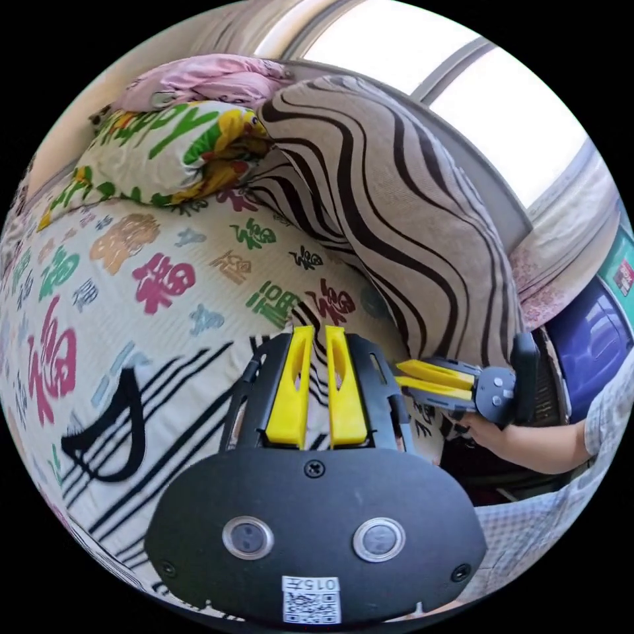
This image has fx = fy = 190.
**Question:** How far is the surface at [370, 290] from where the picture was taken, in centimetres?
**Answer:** About 63.0 centimetres

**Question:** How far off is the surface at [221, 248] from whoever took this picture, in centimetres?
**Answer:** About 43.1 centimetres

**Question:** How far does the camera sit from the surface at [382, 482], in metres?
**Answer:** About 0.041 metres

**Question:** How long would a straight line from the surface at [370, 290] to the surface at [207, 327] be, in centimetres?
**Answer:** About 51.5 centimetres

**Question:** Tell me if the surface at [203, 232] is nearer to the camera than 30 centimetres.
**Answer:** Nope

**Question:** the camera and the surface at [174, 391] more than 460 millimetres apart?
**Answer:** Nope

